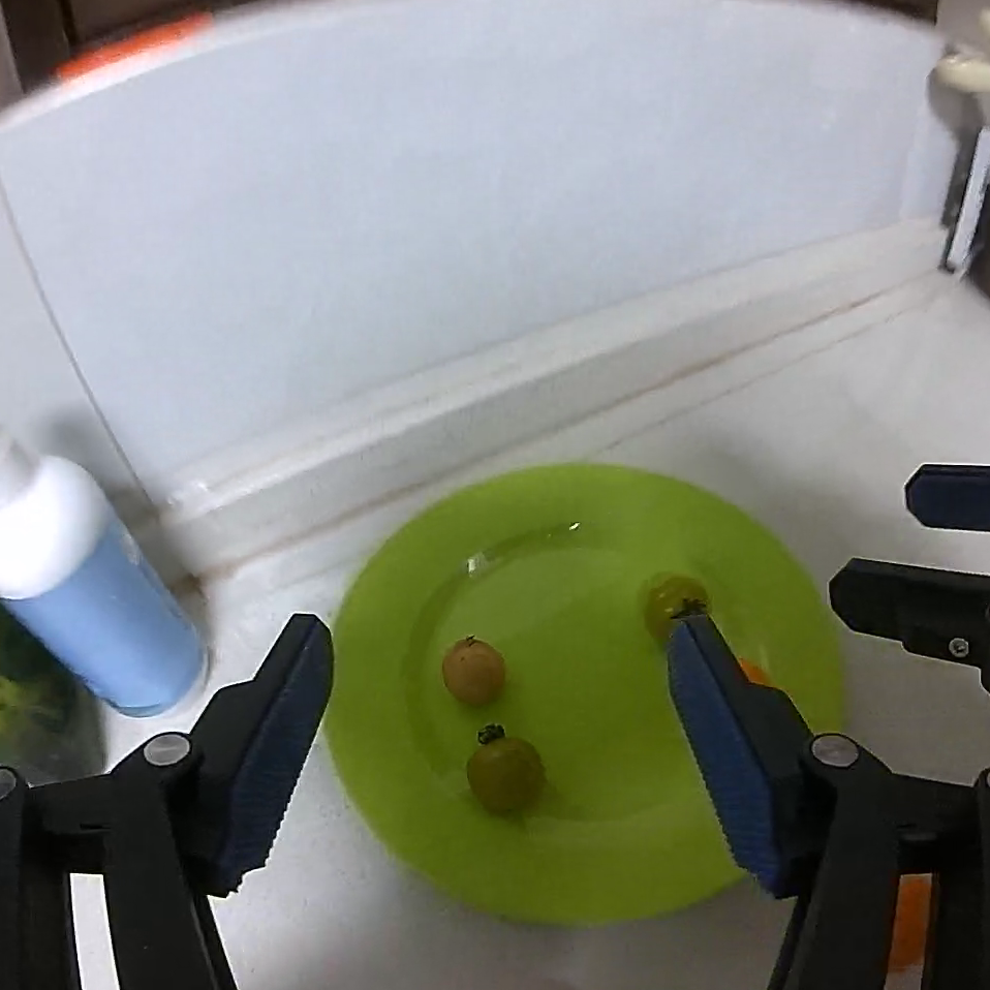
Operator: Jaw opening for the small brown round fruit at pixel <475, 673>, in metres?
Robot: 0.026
Operator: Which sits closer to the camera, the green plate or the small brown round fruit at pixel <475, 673>, in this frame?
Robot: small brown round fruit
Operator: How far from the camera would you say the small orange at pixel <911, 916> is, in metres?
Robot: 0.142
